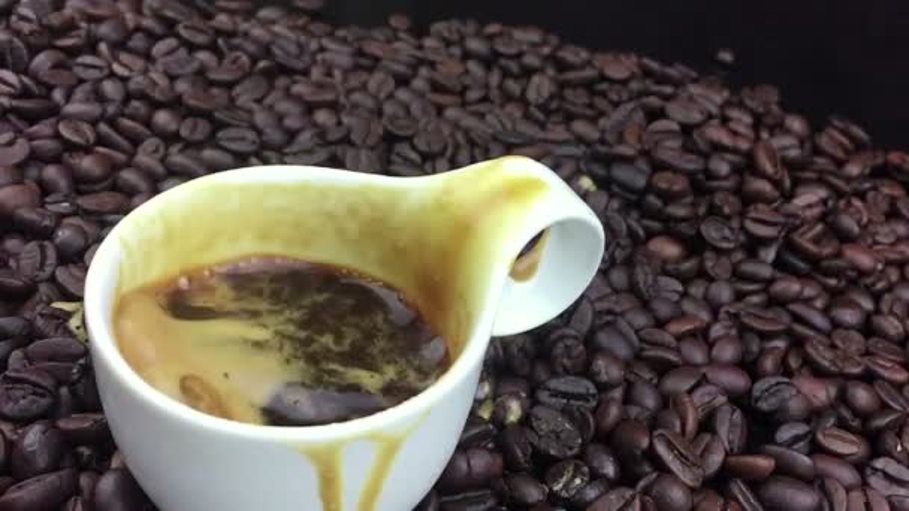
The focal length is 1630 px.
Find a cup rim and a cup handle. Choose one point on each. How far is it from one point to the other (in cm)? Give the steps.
Cup rim: pixel (262, 431), depth ≈ 23.2 cm
Cup handle: pixel (549, 256), depth ≈ 27.6 cm
Gap in the image plane ≈ 5.0 cm
Depth gap = 27.6 - 23.2 = 4.4 cm
Distance = √(gap in the image plane² + depth gap²) = √(5.0² + 4.4²) = 6.7 cm
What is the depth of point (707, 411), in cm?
29.9
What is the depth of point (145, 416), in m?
0.235
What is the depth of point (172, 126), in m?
0.338
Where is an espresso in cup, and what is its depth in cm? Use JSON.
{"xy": [278, 342], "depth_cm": 26.1}
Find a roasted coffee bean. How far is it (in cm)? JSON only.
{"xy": [567, 392], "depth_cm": 29.6}
